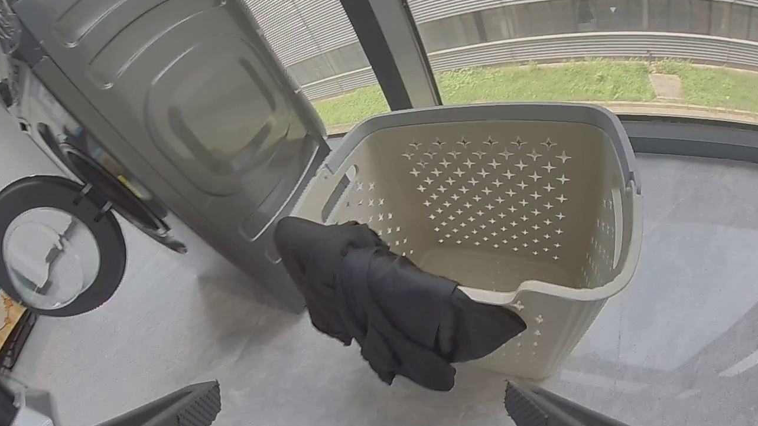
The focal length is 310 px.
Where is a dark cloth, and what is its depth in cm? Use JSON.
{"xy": [415, 324], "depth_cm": 31.7}
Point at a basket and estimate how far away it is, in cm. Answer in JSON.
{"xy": [517, 201], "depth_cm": 46.8}
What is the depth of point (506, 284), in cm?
56.7
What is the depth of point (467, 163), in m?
0.463
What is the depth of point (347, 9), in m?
0.574
